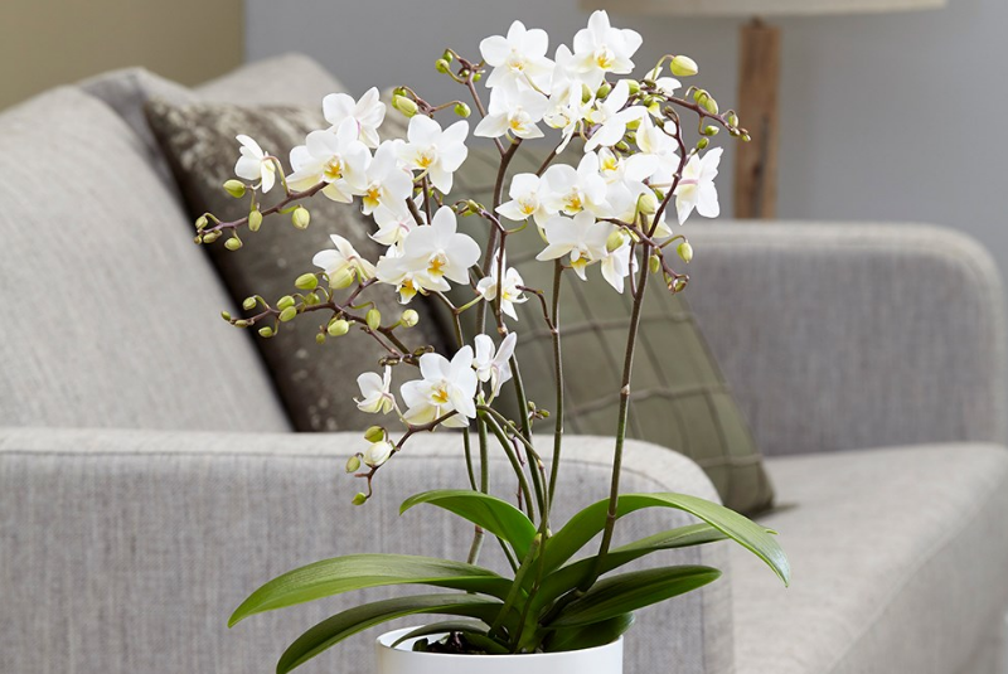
Query: Measure how far the flower pot rim at x=450, y=655 and the green patterned pillow at x=599, y=355 are from each other.
Options: 20.8 feet | 6.6 feet | 11.8 feet | 3.8 feet
Result: 3.8 feet
Query: how far away is the green leaf at x=367, y=577 from the camera in this shot
Options: 2.0 feet | 3.7 feet
Result: 3.7 feet
Query: Quick check: how far is the wooden lamp stand at x=757, y=122 from the green leaf at x=367, y=577?
Options: 5.4 feet | 9.0 feet | 15.1 feet | 25.4 feet
Result: 9.0 feet
